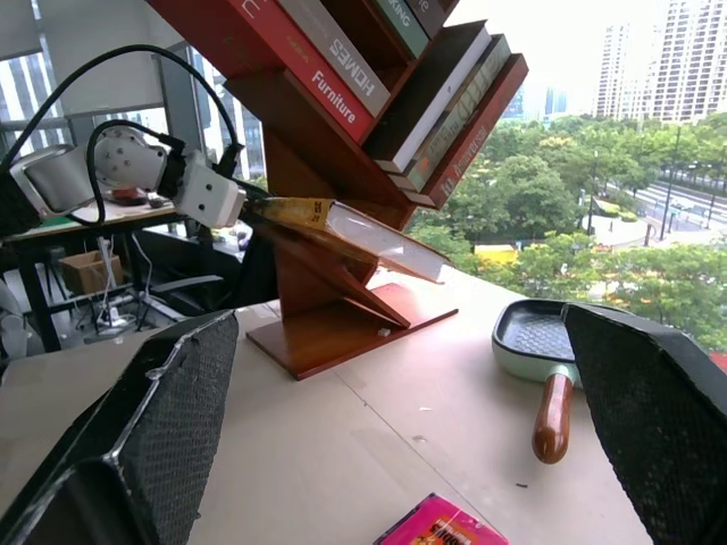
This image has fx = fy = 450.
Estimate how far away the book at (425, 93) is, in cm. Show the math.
Actual span ≈ 19.1 cm
Opposite edges: (378, 164), (473, 23)
Span in the image = √((473 - 378)² + (164 - 23)²) = 170 px
Depth = focal length × actual span / span in the image = 450 × 19.1 / 170 = 50.6 cm
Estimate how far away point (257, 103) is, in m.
0.530
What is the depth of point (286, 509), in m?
0.347
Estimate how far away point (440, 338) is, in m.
0.576
